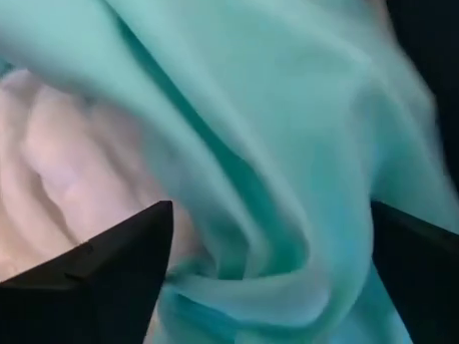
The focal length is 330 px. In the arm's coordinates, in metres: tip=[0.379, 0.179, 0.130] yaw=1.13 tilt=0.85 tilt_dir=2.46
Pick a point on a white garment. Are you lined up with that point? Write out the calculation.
White garment: at (38, 180)
Spot straight below the gripper: (274, 220)
Gap right in the image ~ -0.090 m
Gap up in the image ~ 0.025 m
Image right, in the arm's axes = (cos(yaw), sin(yaw)) = (cos(1.13), sin(1.13)) = (0.427, 0.904)
Image up, in the arm's axes = (-sin(yaw), cos(yaw)) = (-0.904, 0.427)
Move = gap right * image right + gap up * image up = -0.090 * (0.427, 0.904) + 0.025 * (-0.904, 0.427) = (-0.061, -0.071) m
Goal = tip + move = (0.379, 0.179) + (-0.061, -0.071) = (0.318, 0.108) m
Length of the move = sqrt((-0.061)**2 + (-0.071)**2) = 0.094 m
Lined up (within 0.02 m)? 0.094 >= 0.02, so no
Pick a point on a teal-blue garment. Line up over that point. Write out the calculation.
Teal-blue garment: at (270, 88)
Spot straight below the gripper: (274, 220)
Gap right in the image ~ -0.012 m
Gap up in the image ~ 0.026 m
Image right, in the arm's axes = (cos(yaw), sin(yaw)) = (cos(1.13), sin(1.13)) = (0.427, 0.904)
Image up, in the arm's axes = (-sin(yaw), cos(yaw)) = (-0.904, 0.427)
Move = gap right * image right + gap up * image up = -0.012 * (0.427, 0.904) + 0.026 * (-0.904, 0.427) = (-0.029, 0.000) m
Goal = tip + move = (0.379, 0.179) + (-0.029, 0.000) = (0.350, 0.179) m
Length of the move = sqrt((-0.029)**2 + 0.000**2) = 0.029 m
Already lined up (within 0.02 m)? 0.029 >= 0.02, so no
